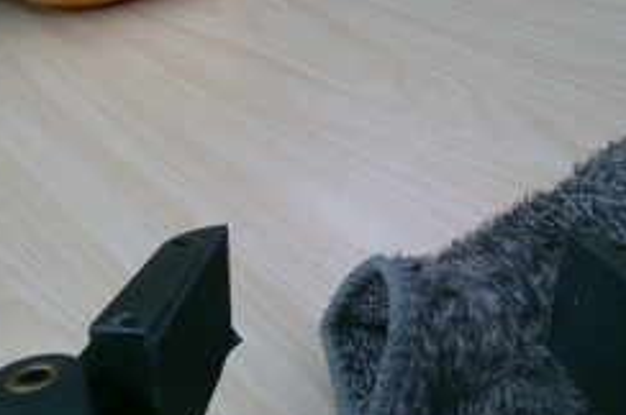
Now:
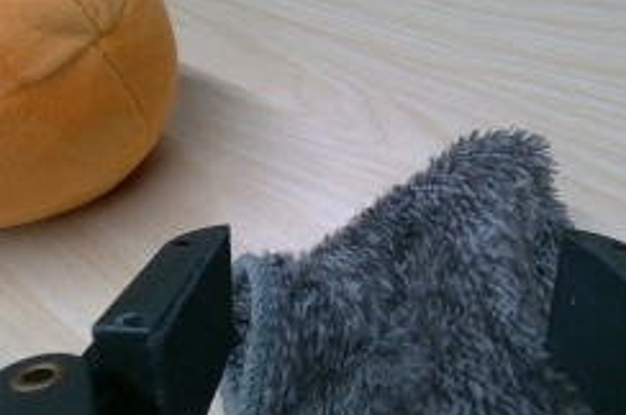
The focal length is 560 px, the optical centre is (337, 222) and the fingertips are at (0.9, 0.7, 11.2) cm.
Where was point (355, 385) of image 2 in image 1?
[490, 405]
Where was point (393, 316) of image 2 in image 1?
[527, 331]
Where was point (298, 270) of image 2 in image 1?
[437, 277]
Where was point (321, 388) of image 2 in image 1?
[453, 404]
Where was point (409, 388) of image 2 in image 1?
out of view
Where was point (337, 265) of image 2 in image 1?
[470, 273]
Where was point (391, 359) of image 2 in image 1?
[535, 381]
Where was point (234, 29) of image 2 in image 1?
[332, 16]
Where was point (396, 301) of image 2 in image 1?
[529, 315]
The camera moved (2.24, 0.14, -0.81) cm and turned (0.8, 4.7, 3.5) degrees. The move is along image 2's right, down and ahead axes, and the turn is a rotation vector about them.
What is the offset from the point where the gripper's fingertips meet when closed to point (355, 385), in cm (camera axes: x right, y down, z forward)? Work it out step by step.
Same point in image 1: (490, 405)
Lens distortion: small
Without the rotation = (490, 405) rotated by (-0.8, -4.7, -3.5) degrees = (453, 402)
Shift in x = 453 − 355 = 98 px
Pixels from centre = 453 − 337 = 116 px
Depth = (focal length × move right − pixels from centre × move ahead) ÷ shift = (560 × 2.24 − 116 × (-0.81)) ÷ 98 = (1254.4 − (-93.96)) ÷ 98 = 1348.36 ÷ 98 = 13.8 cm
Right of the camera = (x − centre x) × depth ÷ focal length = (355 − 337) × 13.8 ÷ 560 = 0.4 cm
Down from the camera = (y − centre y) × depth ÷ focal length = (385 − 222) × 13.8 ÷ 560 = 4.0 cm
From the fingertips = (right, down, depth) − fingertips = (0.4, 4.0, 13.8) − (0.9, 0.7, 11.2) = (-0.5, 3.3, 2.6) cm
Between the fingers? no
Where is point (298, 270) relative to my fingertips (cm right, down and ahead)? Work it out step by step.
Same point in image 1: (437, 277)
Lens distortion: small
Without the rotation = (437, 277) rotated by (-0.8, -4.7, -3.5) degrees = (394, 279)
Shift in x = 394 − 298 = 96 px
Pixels from centre = 394 − 337 = 57 px
Depth = (focal length × move right − pixels from centre × move ahead) ÷ shift = (560 × 2.24 − 57 × (-0.81)) ÷ 96 = (1254.4 − (-46.17)) ÷ 96 = 1300.57 ÷ 96 = 13.5 cm
Right of the camera = (x − centre x) × depth ÷ focal length = (298 − 337) × 13.5 ÷ 560 = -0.9 cm
Down from the camera = (y − centre y) × depth ÷ focal length = (270 − 222) × 13.5 ÷ 560 = 1.2 cm
From the fingertips = (right, down, depth) − fingertips = (-0.9, 1.2, 13.5) − (0.9, 0.7, 11.2) = (-1.8, 0.5, 2.3) cm
Between the fingers? no
